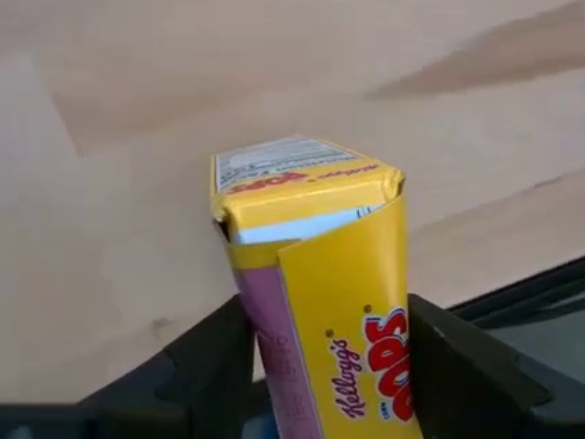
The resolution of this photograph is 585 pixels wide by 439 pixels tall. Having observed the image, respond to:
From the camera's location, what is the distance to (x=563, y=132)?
9.32 inches

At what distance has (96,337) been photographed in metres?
0.224

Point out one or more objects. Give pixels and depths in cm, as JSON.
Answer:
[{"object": "yellow cereal box", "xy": [328, 317], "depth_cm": 8.5}]

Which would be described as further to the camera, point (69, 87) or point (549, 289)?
point (549, 289)

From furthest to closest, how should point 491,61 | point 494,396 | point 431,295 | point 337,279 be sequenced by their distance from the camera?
point 431,295, point 491,61, point 337,279, point 494,396

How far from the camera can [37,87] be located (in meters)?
0.191

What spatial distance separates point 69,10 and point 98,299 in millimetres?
128

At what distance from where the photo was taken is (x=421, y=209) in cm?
23.5

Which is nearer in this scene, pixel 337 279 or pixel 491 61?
pixel 337 279

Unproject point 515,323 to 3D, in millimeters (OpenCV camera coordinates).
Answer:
(130, 61, 263)

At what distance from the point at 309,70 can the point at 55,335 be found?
17.7 cm

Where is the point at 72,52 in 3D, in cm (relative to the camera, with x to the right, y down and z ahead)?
(-9.2, -6.9, 19.0)

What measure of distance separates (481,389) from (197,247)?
0.172m

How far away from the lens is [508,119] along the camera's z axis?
9.06 inches

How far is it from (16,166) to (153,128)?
62 millimetres

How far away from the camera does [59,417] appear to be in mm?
34

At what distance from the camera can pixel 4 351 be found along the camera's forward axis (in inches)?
8.59

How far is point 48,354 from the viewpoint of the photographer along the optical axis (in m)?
0.222
